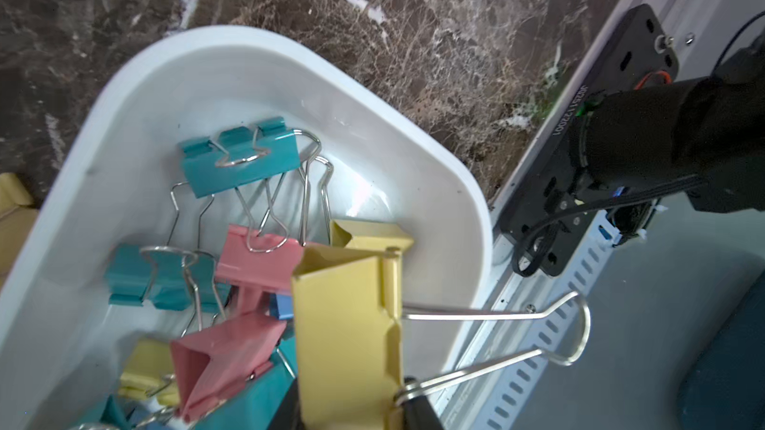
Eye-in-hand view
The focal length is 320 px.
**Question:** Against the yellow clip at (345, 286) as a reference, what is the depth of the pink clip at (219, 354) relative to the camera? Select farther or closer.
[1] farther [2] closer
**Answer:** 1

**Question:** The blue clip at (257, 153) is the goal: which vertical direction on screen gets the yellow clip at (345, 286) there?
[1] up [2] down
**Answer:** 1

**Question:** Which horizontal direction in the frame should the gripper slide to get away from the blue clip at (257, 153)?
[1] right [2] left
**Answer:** 1

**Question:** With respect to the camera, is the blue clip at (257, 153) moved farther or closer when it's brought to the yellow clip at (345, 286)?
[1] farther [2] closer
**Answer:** 2

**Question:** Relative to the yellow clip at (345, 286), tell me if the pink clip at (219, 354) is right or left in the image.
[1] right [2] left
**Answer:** 2

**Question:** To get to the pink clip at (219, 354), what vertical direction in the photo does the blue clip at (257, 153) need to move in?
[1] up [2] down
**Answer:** 2

